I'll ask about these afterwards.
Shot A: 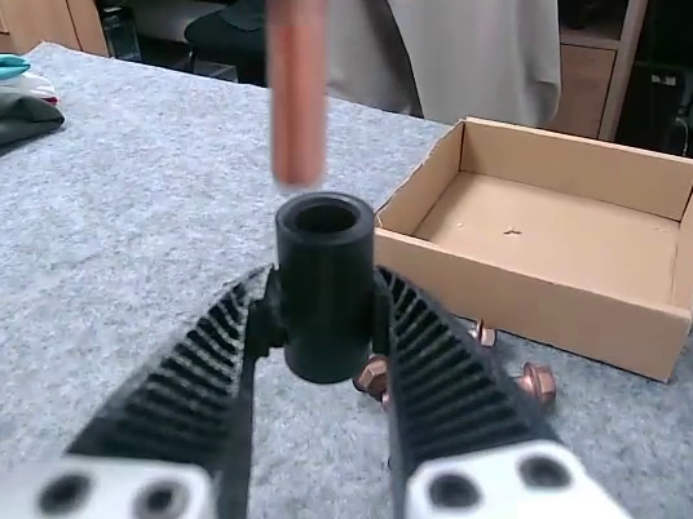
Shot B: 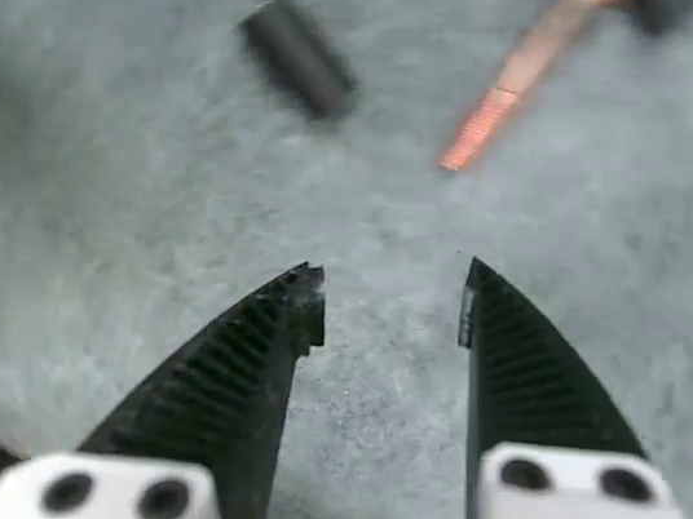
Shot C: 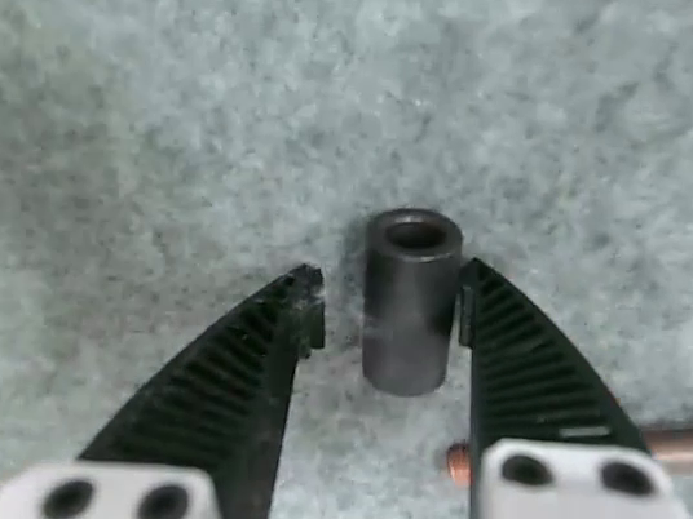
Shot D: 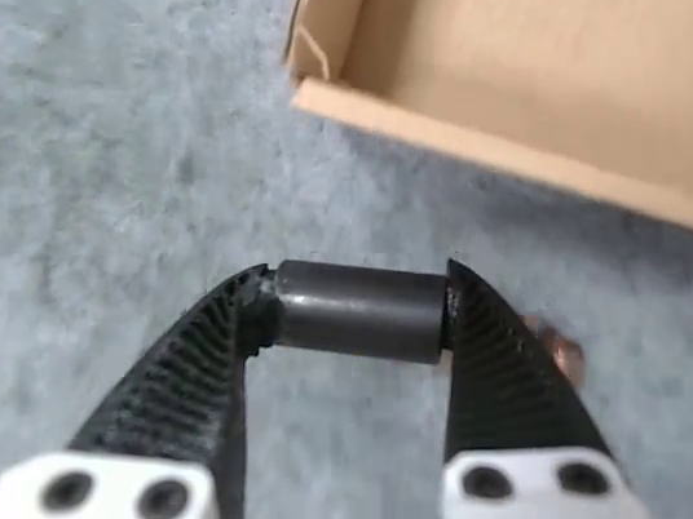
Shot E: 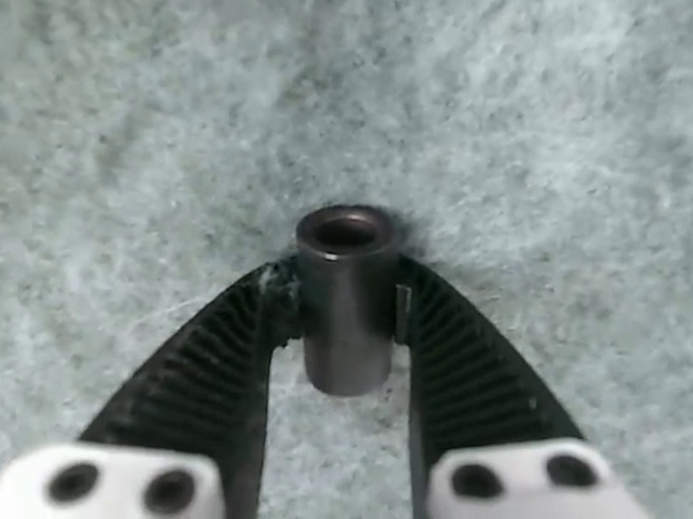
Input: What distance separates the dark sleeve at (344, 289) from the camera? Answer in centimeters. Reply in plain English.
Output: It's roughly 10.3 cm from the lens.
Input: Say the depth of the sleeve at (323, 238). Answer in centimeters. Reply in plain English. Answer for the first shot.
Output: I'd say 11.1 cm.
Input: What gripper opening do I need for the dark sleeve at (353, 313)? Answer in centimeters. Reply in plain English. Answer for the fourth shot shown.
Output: Best guess: 1.7 cm.
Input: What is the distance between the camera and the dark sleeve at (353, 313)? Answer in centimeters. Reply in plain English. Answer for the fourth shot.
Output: The depth is 11.3 cm.
